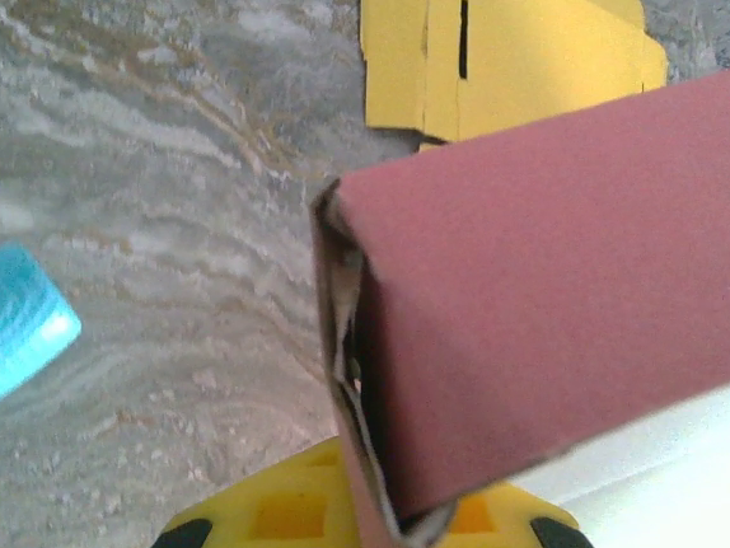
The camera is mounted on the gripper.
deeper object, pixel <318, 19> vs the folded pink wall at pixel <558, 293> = pixel <318, 19>
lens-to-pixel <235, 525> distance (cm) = 6.1
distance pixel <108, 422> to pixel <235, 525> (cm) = 15.6
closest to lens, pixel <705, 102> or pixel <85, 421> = pixel <705, 102>
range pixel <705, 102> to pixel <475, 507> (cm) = 6.3
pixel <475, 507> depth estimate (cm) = 6.6
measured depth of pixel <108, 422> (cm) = 19.1
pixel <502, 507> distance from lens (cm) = 6.5
